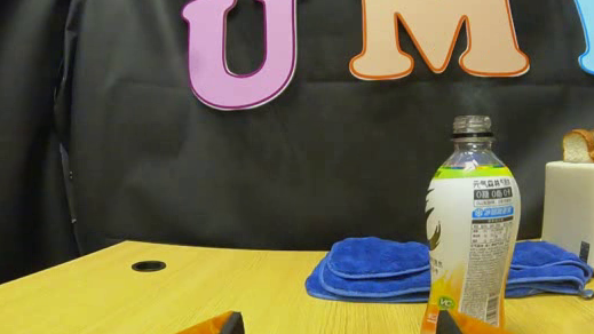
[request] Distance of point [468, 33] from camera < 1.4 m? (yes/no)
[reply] yes
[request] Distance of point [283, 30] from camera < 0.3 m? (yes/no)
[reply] no
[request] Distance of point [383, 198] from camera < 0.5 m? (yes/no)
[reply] no
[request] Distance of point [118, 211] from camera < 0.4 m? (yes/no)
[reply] no
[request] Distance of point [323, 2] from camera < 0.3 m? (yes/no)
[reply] no
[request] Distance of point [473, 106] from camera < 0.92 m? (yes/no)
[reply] yes
